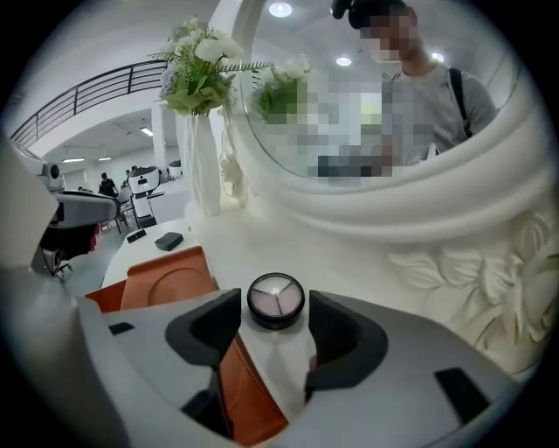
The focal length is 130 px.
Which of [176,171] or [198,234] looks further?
[176,171]

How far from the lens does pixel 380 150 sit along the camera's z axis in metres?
0.104

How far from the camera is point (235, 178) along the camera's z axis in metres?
0.288

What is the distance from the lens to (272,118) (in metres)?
0.226

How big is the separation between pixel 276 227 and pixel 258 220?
61 mm

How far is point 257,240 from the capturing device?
0.211 m

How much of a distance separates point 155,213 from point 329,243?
1.375 m

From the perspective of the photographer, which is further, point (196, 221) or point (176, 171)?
point (176, 171)

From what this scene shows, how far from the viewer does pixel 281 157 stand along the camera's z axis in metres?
0.204

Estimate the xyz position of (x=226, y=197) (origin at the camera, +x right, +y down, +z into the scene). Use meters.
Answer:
(-0.120, -0.072, 0.303)

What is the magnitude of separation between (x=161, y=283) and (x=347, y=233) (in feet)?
0.780

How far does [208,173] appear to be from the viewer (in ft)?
0.761

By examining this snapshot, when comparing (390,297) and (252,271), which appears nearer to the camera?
(390,297)

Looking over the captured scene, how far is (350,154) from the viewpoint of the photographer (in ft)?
0.432

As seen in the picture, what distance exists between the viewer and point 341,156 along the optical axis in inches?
5.55

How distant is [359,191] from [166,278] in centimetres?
25.4

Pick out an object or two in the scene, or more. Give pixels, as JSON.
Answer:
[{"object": "compact", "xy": [275, 300]}]

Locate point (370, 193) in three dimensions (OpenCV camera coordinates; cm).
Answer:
(7.1, -2.5, 8.6)
